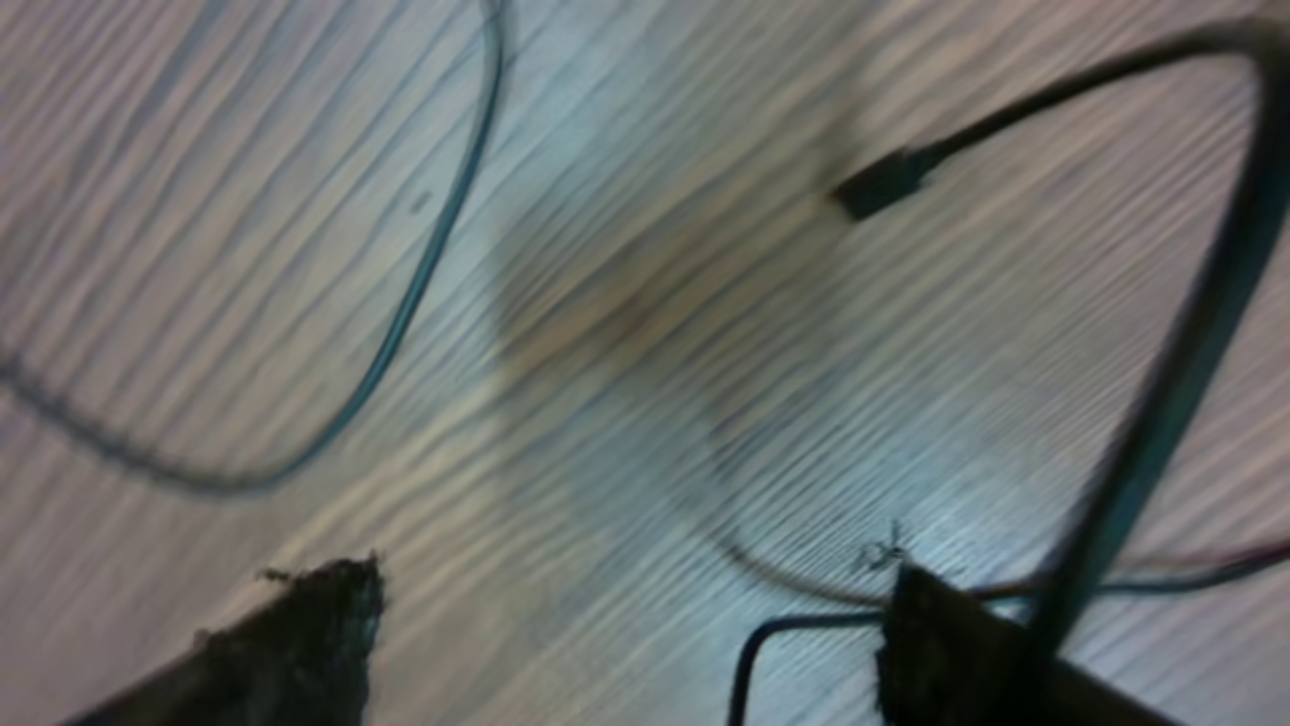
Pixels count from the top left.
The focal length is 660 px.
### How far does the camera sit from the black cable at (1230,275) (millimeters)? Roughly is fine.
189 mm

